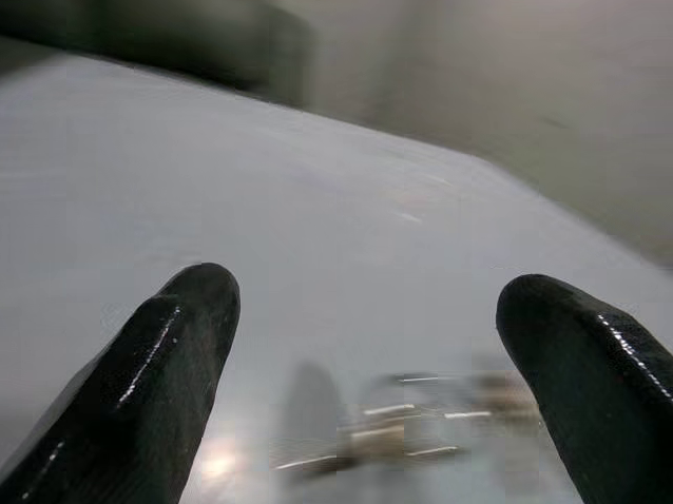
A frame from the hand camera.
[INFO] farther from camera (pixel (623, 390) vs pixel (448, 478)): Pixel (448, 478).
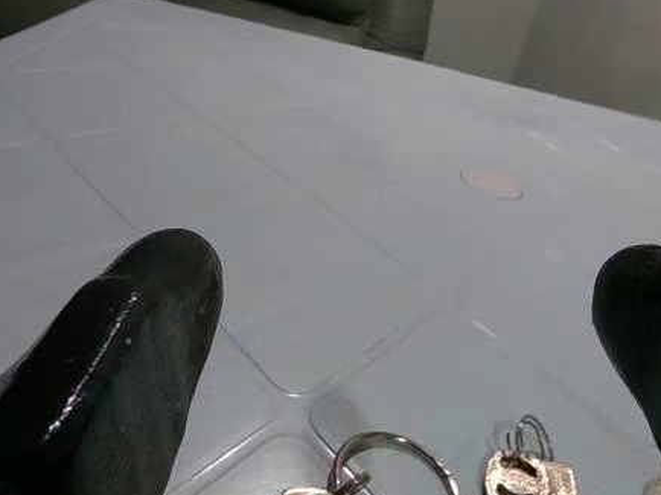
[INFO] farther from camera (pixel (308, 160) vs pixel (256, 354)): Pixel (308, 160).
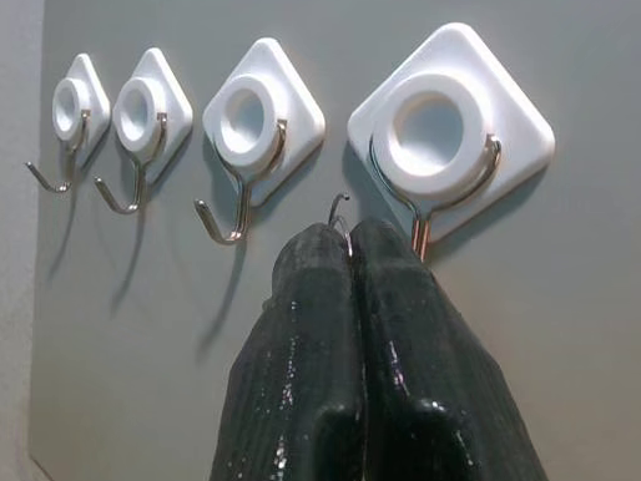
[INFO] farther from camera (pixel (195, 167) vs pixel (581, 375)): Pixel (195, 167).
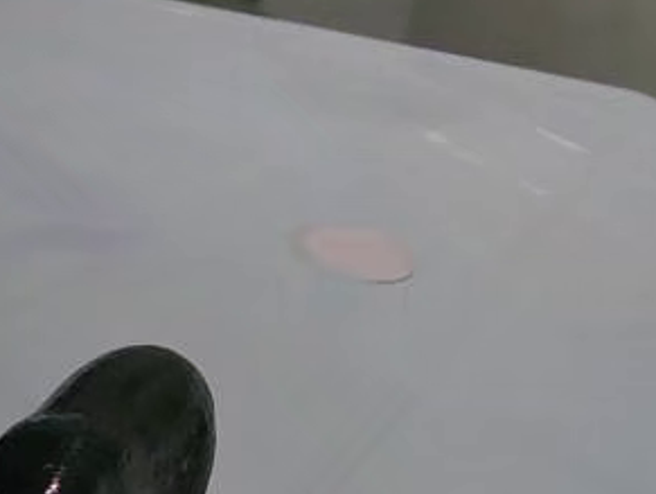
[INFO] farther from camera (pixel (41, 420) vs pixel (267, 210)): Pixel (267, 210).
